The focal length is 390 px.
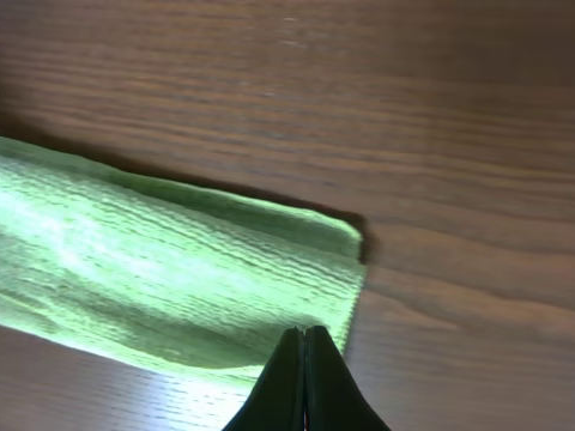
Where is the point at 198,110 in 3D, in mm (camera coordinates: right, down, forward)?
(-49, -58, 215)

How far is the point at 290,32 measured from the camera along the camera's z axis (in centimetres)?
20.3

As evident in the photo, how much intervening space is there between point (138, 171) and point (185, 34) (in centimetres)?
8.0

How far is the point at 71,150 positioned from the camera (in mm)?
230

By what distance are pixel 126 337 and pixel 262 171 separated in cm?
11.9

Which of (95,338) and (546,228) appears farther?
(95,338)

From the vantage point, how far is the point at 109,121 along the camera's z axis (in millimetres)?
224

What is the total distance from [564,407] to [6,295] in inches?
12.53

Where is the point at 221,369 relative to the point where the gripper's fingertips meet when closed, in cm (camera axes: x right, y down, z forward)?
(-3.8, 4.8, 11.5)

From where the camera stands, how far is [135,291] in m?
0.217

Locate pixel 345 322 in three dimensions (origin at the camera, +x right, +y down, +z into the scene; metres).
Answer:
(0.030, 0.055, 0.198)

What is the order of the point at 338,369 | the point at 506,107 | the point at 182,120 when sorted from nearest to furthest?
the point at 338,369
the point at 506,107
the point at 182,120

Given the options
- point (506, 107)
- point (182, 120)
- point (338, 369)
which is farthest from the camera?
point (182, 120)

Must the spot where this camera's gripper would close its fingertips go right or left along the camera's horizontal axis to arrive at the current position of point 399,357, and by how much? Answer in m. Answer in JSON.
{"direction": "right", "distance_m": 0.058}

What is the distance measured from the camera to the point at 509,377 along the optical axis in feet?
0.660

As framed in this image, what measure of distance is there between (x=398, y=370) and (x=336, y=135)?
5.19 inches

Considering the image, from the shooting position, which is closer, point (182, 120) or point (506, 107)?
point (506, 107)

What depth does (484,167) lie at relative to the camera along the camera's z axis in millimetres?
194

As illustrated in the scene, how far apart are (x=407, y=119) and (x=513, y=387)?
152 mm

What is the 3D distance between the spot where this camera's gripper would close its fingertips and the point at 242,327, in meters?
0.119

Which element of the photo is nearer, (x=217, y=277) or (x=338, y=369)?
(x=338, y=369)

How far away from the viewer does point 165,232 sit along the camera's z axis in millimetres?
199

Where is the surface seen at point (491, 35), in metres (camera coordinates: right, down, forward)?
(0.101, -0.089, 0.187)

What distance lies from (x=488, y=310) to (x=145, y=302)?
18.4 cm

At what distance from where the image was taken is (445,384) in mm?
207

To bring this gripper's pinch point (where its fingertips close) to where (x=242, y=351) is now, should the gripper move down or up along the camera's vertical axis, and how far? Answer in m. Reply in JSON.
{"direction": "down", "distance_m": 0.039}

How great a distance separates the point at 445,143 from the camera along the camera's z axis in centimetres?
19.6
